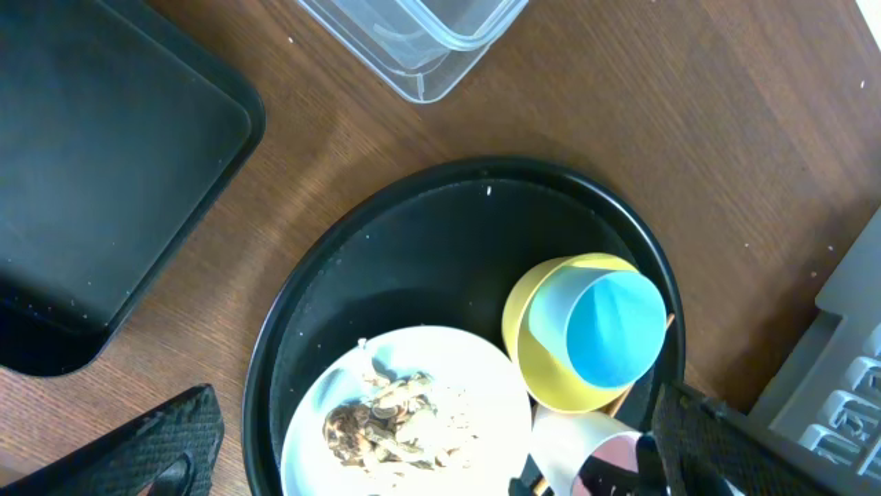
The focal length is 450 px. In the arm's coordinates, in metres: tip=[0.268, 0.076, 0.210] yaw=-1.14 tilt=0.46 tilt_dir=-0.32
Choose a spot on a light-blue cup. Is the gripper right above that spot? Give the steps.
Light-blue cup: at (614, 328)
Where the gripper would land: (337, 260)
Gap right in the image: about 0.186 m
Gap up in the image: about -0.049 m
Image right, in the arm's axes = (cos(yaw), sin(yaw)) = (cos(-1.14), sin(-1.14)) = (0.418, -0.909)
Image up, in the arm's axes = (-sin(yaw), cos(yaw)) = (0.909, 0.418)
Move = gap right * image right + gap up * image up = 0.186 * (0.418, -0.909) + (-0.049) * (0.909, 0.418) = (0.033, -0.190) m
Goal = tip + move = (0.268, 0.076) + (0.033, -0.190) = (0.301, -0.114) m
Length of the move = sqrt(0.033^2 + (-0.190)^2) = 0.193 m
Lined up (within 0.02 m)? 0.193 >= 0.02, so no
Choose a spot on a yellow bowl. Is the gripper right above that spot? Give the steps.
Yellow bowl: at (534, 345)
Where the gripper would land: (337, 260)
Gap right in the image: about 0.135 m
Gap up in the image: about -0.063 m
Image right, in the arm's axes = (cos(yaw), sin(yaw)) = (cos(-1.14), sin(-1.14)) = (0.418, -0.909)
Image up, in the arm's axes = (-sin(yaw), cos(yaw)) = (0.909, 0.418)
Move = gap right * image right + gap up * image up = 0.135 * (0.418, -0.909) + (-0.063) * (0.909, 0.418) = (-0.001, -0.149) m
Goal = tip + move = (0.268, 0.076) + (-0.001, -0.149) = (0.267, -0.073) m
Length of the move = sqrt((-0.001)^2 + (-0.149)^2) = 0.149 m
Lined up (within 0.02 m)? 0.149 >= 0.02, so no
